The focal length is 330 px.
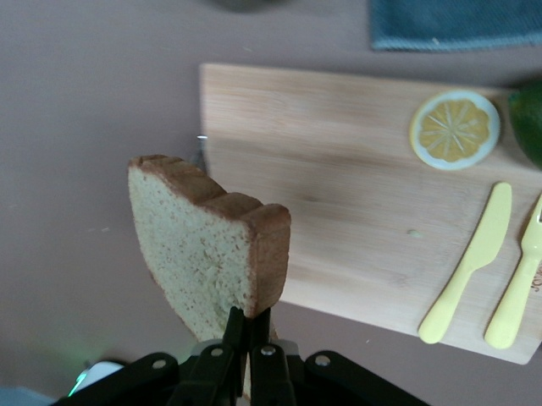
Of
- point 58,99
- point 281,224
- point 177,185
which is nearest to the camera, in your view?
point 281,224

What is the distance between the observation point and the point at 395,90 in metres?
0.240

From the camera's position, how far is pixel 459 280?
0.286 metres

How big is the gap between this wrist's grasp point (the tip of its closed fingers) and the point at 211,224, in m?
0.056

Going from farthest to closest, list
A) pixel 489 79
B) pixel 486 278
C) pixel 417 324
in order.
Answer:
1. pixel 417 324
2. pixel 486 278
3. pixel 489 79

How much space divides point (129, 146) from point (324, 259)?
0.775 feet

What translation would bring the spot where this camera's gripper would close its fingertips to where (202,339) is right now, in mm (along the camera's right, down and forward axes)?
(-32, 23, 35)

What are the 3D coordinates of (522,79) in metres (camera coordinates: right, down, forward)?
(0.170, -0.085, 0.222)

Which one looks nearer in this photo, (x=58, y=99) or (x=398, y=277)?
(x=398, y=277)

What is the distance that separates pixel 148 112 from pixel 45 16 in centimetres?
13.2

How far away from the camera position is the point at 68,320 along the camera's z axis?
0.551 m

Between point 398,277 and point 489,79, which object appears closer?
point 489,79

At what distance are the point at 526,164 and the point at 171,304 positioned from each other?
26.8 cm

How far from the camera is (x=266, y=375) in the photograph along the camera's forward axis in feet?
0.322

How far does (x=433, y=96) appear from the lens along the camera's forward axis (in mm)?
233

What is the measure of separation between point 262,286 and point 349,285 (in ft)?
0.677

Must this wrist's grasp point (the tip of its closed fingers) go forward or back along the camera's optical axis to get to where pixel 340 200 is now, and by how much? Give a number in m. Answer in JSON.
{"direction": "forward", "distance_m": 0.127}

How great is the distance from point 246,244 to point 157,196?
7.1 cm

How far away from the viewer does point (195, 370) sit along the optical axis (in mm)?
106

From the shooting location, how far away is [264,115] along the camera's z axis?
0.279 metres

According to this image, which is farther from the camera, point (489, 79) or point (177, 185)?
point (489, 79)

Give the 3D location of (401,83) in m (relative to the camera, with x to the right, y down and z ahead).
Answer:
(0.094, -0.088, 0.237)

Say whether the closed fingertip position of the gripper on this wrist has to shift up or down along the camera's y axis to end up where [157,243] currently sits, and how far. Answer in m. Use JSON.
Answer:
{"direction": "up", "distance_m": 0.036}

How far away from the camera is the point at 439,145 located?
244 mm

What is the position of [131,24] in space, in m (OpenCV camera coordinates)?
(-0.126, -0.161, 0.290)

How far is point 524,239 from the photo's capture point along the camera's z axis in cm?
25.2

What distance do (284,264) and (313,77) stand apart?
0.167 m
